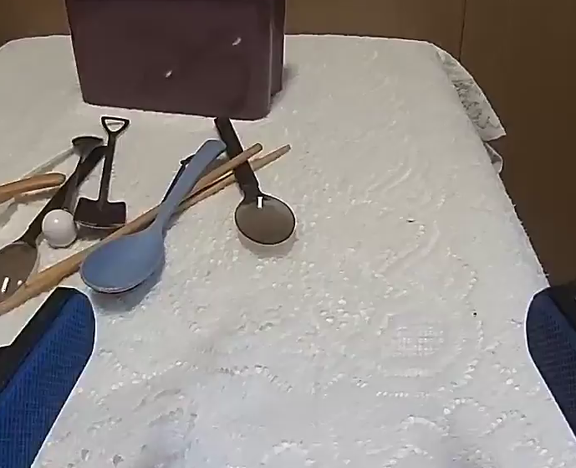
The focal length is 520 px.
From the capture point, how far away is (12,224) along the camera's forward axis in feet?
0.988

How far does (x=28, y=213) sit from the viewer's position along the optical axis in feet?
1.022

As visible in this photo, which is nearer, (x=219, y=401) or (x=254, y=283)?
(x=219, y=401)

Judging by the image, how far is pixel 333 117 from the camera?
41.3 cm

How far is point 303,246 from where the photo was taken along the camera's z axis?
291 millimetres

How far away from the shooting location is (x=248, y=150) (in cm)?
34.8

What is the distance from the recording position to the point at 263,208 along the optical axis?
11.82 inches

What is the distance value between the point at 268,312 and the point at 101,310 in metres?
0.085

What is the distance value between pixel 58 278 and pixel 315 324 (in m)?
0.141

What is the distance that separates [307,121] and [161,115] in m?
0.124

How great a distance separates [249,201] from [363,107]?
0.563ft

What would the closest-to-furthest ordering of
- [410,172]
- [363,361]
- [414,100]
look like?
[363,361], [410,172], [414,100]

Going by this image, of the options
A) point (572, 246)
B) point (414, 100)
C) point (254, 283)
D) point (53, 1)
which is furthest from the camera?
point (572, 246)

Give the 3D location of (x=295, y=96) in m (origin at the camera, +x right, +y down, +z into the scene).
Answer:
(0.006, -0.121, 0.447)

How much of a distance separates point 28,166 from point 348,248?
24.7cm

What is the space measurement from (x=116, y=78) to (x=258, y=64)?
12.9 cm

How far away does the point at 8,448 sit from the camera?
7.7cm

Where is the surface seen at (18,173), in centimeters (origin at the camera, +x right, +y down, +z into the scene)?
(-20.2, -3.7, 34.7)

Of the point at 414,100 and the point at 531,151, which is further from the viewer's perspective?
the point at 531,151

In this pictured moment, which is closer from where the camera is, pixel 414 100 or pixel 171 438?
pixel 171 438

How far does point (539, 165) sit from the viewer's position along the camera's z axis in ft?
2.249

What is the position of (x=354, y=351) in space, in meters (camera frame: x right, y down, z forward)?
(0.030, 0.055, 0.233)

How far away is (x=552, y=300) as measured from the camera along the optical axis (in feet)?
0.327
